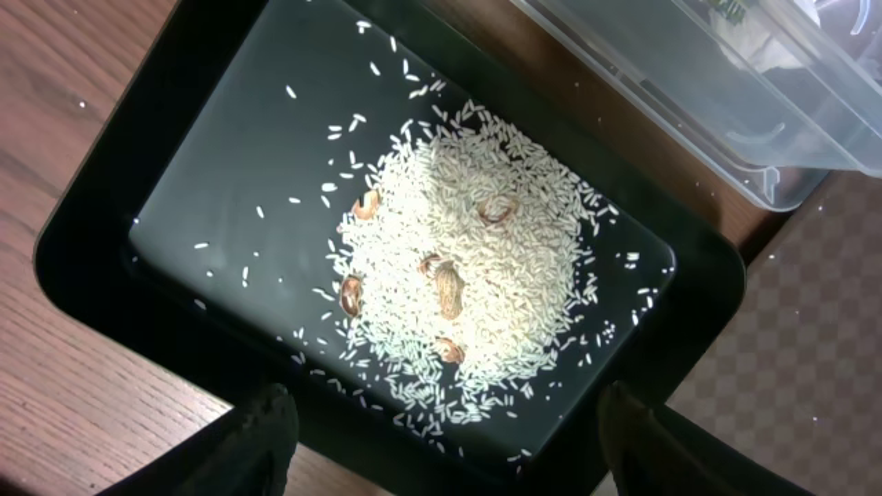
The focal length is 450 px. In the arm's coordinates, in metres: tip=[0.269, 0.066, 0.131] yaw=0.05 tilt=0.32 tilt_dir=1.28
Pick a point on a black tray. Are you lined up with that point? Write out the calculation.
Black tray: pixel (240, 167)
Where the gripper would land: (414, 273)
Offset right in the image ≈ -0.083 m
Offset up in the image ≈ 0.053 m
Image right, in the arm's axes = (cos(yaw), sin(yaw)) = (cos(0.05), sin(0.05)) = (0.999, 0.050)
Image up, in the arm's axes = (-sin(yaw), cos(yaw)) = (-0.050, 0.999)
Move = offset right × image right + offset up × image up = -0.083 × (0.999, 0.050) + 0.053 × (-0.050, 0.999) = (-0.086, 0.049) m
Goal = tip + move = (0.269, 0.066) + (-0.086, 0.049) = (0.183, 0.115) m
Distance to move = √((-0.086)² + 0.049²) = 0.099 m
Lined up (within 0.02 m)? 0.099 ≥ 0.02, so no
